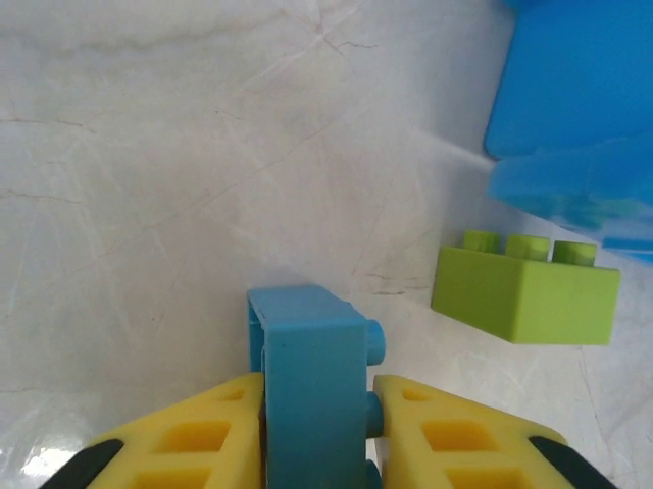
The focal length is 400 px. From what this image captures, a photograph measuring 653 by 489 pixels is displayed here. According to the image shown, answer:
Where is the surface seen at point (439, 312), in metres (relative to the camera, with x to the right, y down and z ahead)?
(0.034, 0.019, 0.113)

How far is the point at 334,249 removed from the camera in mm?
105

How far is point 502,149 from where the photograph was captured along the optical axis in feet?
0.357

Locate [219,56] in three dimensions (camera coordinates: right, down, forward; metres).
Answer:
(-0.023, -0.043, 0.091)

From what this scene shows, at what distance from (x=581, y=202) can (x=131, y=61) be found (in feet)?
0.315

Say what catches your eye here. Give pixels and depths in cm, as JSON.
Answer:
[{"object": "lime green brick", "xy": [525, 295], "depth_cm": 8.9}, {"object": "light blue brick", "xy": [311, 341], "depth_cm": 7.2}]

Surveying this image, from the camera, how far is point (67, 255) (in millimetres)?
85

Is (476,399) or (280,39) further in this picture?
(476,399)

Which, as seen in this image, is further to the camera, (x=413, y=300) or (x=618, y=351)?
(x=618, y=351)

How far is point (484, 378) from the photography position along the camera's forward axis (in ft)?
0.415

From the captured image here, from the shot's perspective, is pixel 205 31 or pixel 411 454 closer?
pixel 411 454

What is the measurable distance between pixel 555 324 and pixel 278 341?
0.214 feet

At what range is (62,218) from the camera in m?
0.084

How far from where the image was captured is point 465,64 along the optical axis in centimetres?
11.3

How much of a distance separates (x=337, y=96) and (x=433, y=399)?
7.4 cm

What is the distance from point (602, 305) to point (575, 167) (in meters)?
0.043

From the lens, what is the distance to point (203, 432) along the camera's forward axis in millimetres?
71

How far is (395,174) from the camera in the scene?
0.109 metres
